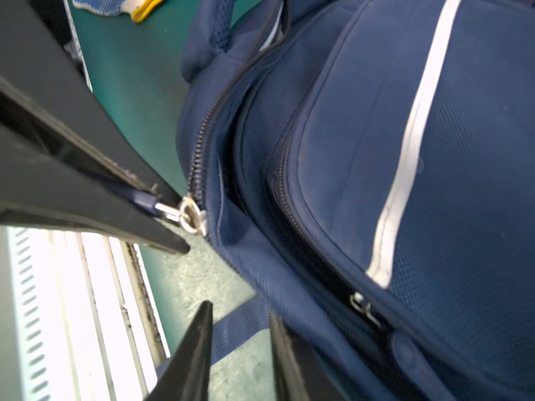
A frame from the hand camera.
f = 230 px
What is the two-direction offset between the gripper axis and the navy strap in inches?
0.2 in to the left; 3.8 in down
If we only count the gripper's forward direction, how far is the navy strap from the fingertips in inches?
2.6 in
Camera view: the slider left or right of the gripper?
left
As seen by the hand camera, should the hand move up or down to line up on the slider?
up
